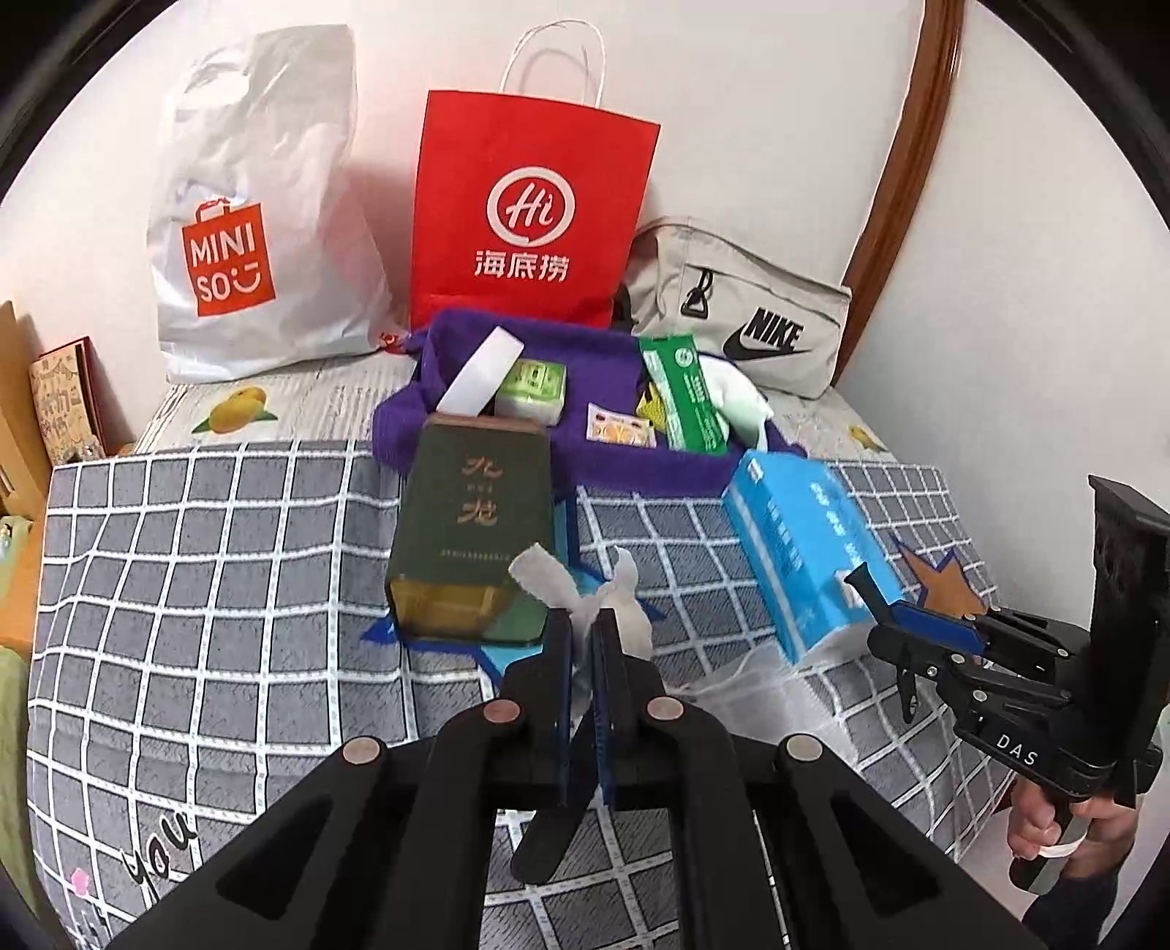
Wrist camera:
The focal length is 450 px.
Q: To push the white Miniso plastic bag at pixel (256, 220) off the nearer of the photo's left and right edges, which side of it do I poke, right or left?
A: Right
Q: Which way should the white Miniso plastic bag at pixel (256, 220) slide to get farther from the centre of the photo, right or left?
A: Left
